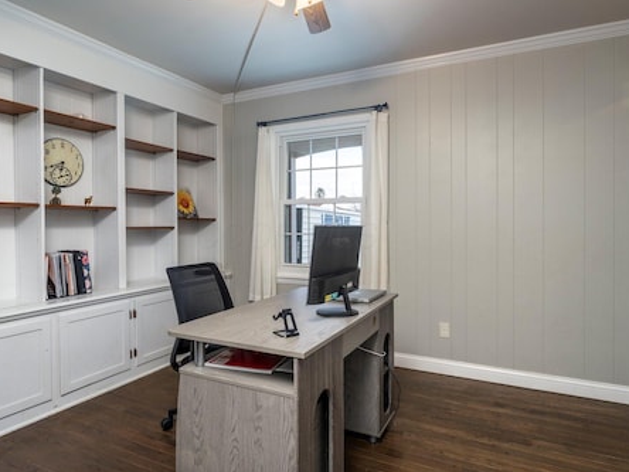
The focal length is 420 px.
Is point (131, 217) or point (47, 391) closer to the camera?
point (47, 391)

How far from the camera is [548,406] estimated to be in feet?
9.88

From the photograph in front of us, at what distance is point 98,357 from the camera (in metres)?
3.01

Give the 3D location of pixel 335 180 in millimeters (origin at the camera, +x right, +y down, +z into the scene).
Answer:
(182, -525, 4044)

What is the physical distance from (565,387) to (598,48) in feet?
7.95

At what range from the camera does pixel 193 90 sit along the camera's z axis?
4.09 metres

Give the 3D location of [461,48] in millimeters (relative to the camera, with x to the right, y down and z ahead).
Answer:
(1135, -1464, 3397)

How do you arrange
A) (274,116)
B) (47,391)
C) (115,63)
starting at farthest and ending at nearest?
1. (274,116)
2. (115,63)
3. (47,391)

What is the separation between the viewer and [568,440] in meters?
2.54

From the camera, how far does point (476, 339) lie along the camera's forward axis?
347 centimetres

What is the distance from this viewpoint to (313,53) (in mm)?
3393

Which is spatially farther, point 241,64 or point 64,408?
point 241,64

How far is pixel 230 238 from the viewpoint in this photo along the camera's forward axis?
4.51m

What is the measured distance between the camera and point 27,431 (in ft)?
8.03

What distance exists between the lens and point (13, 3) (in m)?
2.49

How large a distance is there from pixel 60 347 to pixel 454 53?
365 cm

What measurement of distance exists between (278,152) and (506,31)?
217cm

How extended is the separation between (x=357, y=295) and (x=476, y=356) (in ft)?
5.02

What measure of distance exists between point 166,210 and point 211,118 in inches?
44.1

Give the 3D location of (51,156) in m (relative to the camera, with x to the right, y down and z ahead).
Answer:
(-1.97, -0.59, 3.03)

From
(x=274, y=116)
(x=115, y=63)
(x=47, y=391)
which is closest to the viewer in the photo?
(x=47, y=391)

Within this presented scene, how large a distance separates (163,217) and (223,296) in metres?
1.59
